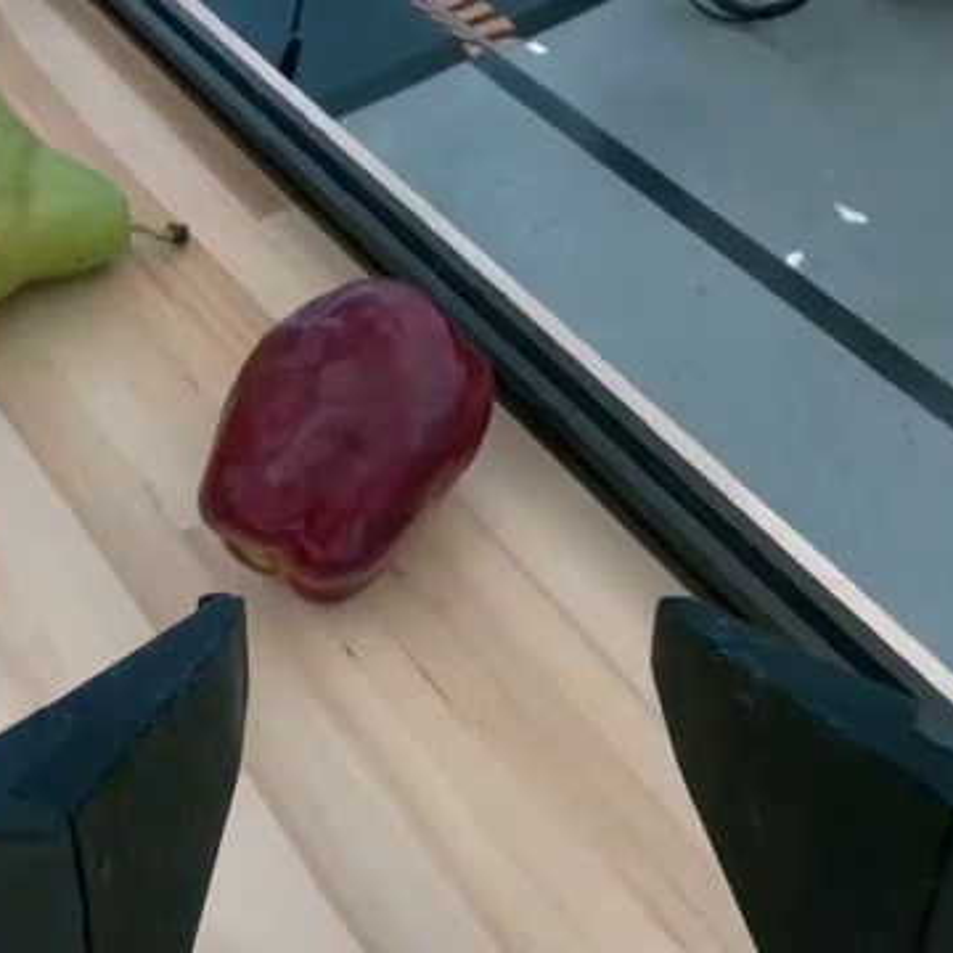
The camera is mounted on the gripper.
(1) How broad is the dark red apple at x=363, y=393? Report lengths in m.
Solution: 0.081 m
